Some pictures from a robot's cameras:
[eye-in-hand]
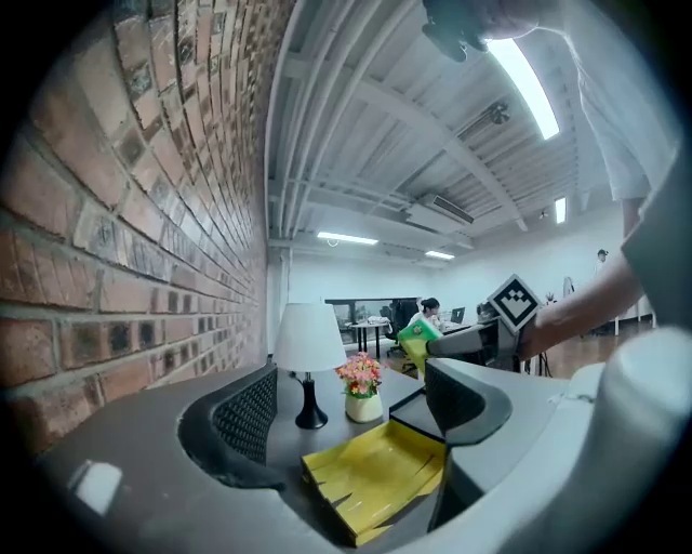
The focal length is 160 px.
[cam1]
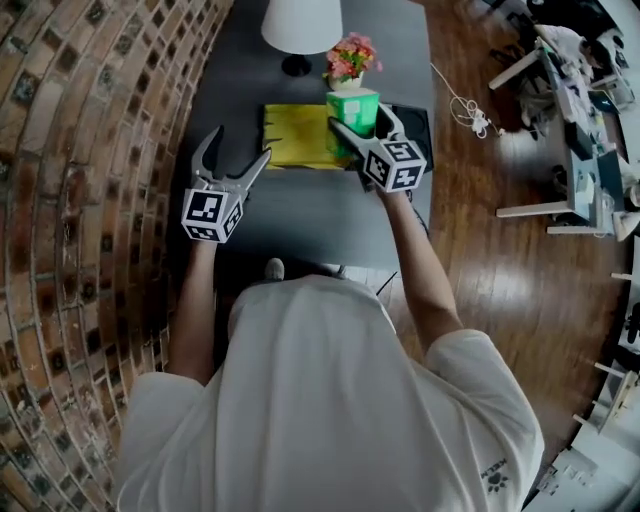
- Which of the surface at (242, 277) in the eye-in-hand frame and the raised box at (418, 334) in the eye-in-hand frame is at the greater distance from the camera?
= surface at (242, 277) in the eye-in-hand frame
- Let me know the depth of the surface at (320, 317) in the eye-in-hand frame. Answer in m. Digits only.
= 0.42
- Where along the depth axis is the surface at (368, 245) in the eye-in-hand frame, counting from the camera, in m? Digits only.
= 4.15
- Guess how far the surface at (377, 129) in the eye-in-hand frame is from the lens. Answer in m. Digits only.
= 1.45
